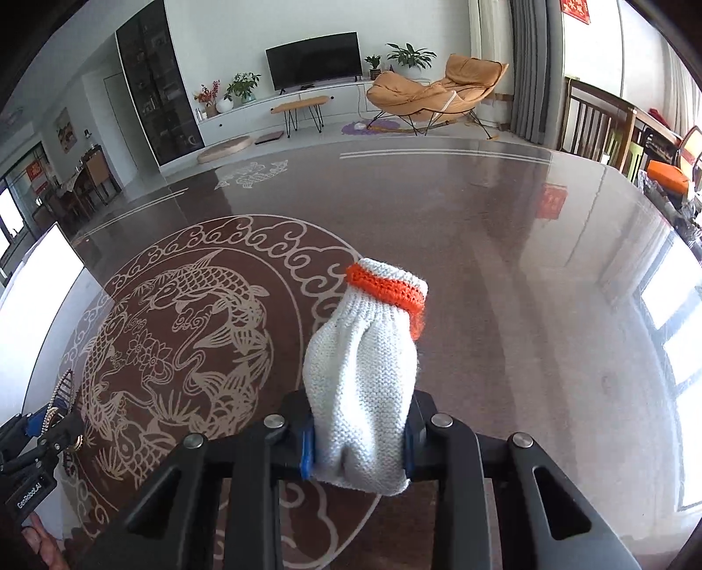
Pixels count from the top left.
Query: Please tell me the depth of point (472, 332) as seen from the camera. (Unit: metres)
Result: 0.147 m
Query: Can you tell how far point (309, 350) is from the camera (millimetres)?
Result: 100 mm
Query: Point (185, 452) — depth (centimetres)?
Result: 6.0 cm
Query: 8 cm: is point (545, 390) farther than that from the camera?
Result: yes
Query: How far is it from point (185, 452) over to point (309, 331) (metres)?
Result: 0.108 m
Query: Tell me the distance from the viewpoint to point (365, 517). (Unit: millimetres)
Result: 94 mm
